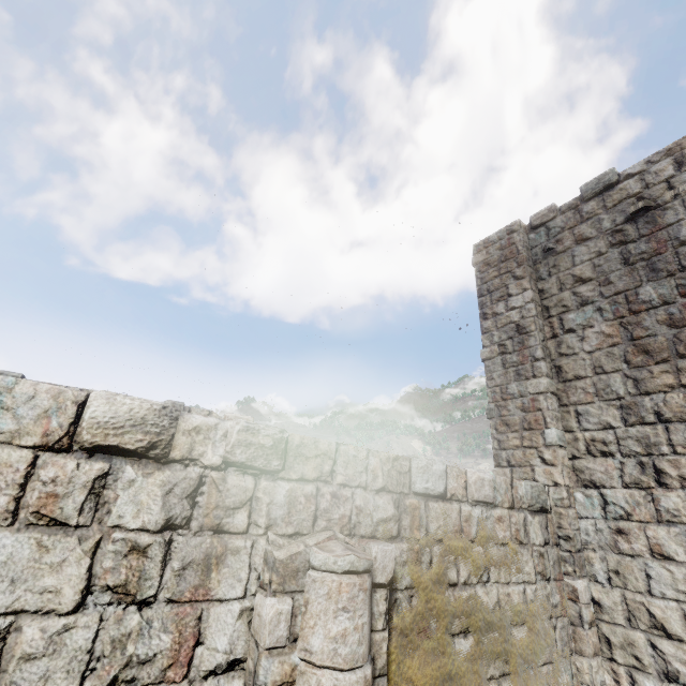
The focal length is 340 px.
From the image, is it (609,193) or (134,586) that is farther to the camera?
(609,193)

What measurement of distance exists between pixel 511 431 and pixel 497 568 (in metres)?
2.92

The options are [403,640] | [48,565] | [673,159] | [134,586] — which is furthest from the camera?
[673,159]

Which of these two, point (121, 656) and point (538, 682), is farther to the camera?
point (538, 682)

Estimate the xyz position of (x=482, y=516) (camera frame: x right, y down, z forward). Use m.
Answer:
(1.97, 2.43, 4.82)

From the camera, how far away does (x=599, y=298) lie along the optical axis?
659 centimetres

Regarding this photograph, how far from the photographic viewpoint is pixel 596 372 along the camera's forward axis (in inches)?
248

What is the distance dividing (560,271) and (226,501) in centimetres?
778

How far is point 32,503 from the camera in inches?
89.7

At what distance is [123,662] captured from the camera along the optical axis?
2.31 metres

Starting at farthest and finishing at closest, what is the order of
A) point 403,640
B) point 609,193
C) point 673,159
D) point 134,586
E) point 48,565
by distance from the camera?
point 609,193 > point 673,159 > point 403,640 > point 134,586 > point 48,565

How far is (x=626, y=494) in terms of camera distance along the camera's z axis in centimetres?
546

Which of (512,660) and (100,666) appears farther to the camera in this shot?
(512,660)

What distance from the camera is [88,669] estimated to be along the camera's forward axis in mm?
2207

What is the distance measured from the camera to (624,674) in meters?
4.90

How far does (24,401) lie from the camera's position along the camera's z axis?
7.86ft

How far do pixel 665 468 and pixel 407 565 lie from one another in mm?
4390

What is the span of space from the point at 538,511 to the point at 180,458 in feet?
18.4

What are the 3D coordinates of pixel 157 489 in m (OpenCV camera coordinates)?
(-1.46, 1.15, 2.70)

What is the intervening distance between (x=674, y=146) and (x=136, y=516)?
9.85 m

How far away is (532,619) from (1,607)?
5.87 m

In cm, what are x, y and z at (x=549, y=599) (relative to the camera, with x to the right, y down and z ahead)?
(310, 386, 516)

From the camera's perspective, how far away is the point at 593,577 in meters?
5.51
